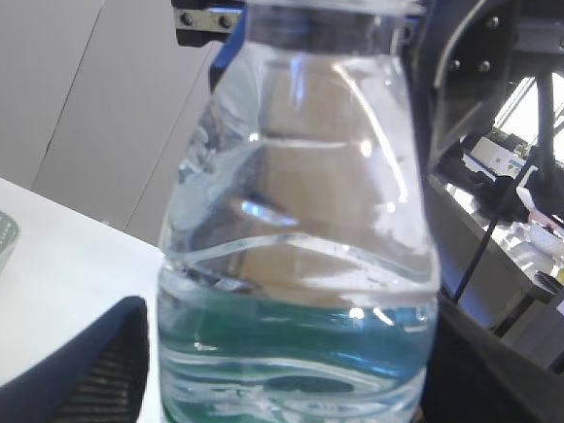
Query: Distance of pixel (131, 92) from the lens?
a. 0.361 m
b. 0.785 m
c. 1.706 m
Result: c. 1.706 m
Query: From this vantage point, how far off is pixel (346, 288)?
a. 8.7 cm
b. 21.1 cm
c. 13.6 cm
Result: a. 8.7 cm
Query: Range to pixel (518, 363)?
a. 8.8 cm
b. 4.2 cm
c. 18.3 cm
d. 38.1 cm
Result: a. 8.8 cm
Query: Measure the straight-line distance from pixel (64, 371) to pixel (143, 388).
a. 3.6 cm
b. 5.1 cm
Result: a. 3.6 cm
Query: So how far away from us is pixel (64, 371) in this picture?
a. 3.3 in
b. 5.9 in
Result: a. 3.3 in
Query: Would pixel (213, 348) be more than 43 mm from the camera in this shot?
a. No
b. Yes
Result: b. Yes
